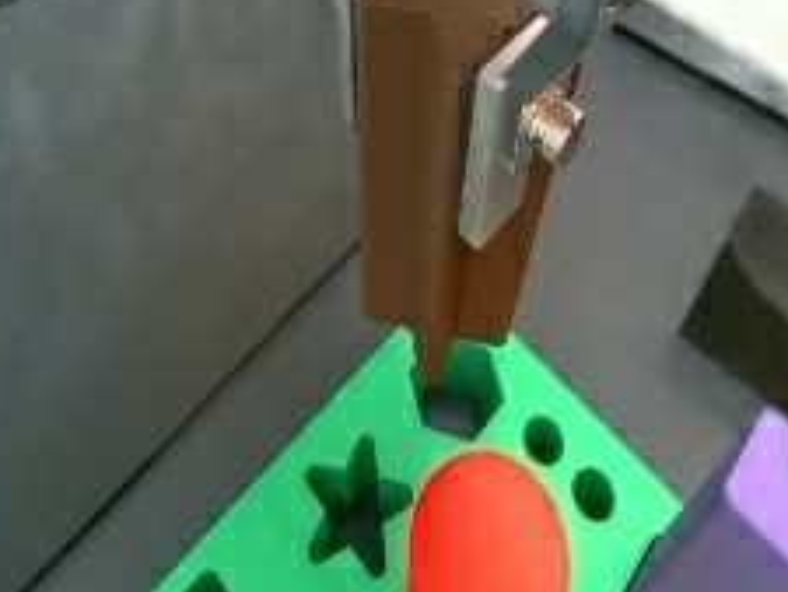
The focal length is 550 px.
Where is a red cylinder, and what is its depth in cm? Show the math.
Location: (488, 544)
Opposite edges: (411, 579), (569, 579)
Size in the image = 569 - 411 = 158 px
Real size ≈ 4.7 cm
Distance from the camera = focal length * real size / size in the image = 550 * 4.7 / 158 = 16.4 cm
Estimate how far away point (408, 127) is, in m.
0.139
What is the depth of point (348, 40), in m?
0.136
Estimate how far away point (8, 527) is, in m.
0.295
